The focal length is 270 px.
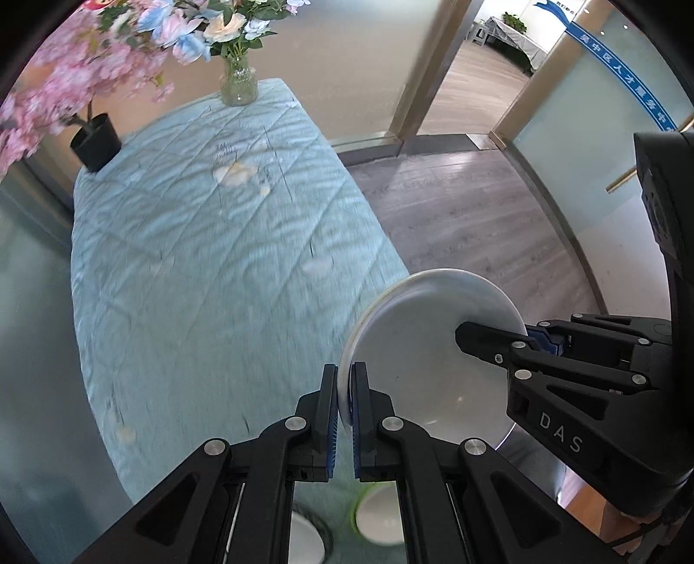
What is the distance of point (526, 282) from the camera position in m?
1.117

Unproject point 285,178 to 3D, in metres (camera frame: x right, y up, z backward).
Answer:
(-0.115, 0.217, -0.434)

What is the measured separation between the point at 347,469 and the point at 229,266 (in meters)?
0.349

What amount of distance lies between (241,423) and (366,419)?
1.025 ft

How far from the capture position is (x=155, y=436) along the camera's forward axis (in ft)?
0.928

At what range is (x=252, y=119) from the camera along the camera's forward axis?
46.8 centimetres

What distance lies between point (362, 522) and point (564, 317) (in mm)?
1479

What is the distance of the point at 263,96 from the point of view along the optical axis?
498 millimetres

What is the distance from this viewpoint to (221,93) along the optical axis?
18.55 inches

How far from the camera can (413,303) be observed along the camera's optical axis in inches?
5.48

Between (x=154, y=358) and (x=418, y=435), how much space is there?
0.403 meters

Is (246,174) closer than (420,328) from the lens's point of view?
No

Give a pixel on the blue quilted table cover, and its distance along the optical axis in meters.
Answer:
(208, 269), 0.368 meters

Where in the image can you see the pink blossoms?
(57, 78)

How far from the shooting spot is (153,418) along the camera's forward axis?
0.952ft

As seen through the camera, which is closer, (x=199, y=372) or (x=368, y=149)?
(x=199, y=372)

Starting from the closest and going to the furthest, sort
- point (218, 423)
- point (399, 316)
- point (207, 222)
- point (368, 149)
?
point (399, 316) < point (218, 423) < point (207, 222) < point (368, 149)

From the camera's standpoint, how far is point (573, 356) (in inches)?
4.15

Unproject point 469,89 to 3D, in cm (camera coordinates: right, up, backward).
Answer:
(107.0, 185.4, -162.6)
